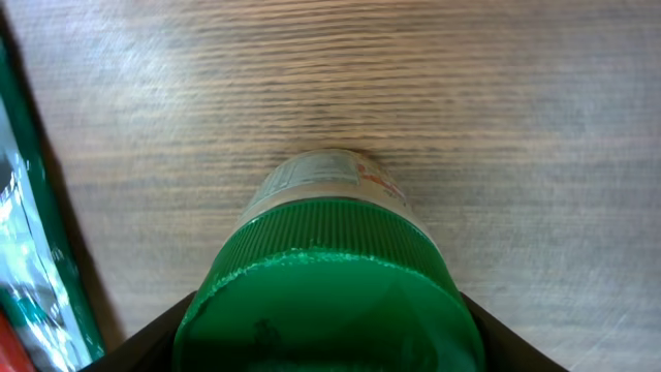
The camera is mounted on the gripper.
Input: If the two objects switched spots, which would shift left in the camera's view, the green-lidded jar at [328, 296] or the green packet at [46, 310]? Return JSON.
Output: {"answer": "the green-lidded jar"}
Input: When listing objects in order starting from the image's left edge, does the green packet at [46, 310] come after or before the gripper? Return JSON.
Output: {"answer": "before"}
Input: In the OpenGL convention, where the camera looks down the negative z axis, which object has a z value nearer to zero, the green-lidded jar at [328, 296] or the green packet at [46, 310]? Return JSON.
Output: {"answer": "the green-lidded jar"}
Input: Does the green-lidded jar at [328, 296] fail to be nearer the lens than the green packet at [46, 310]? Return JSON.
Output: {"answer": "no"}
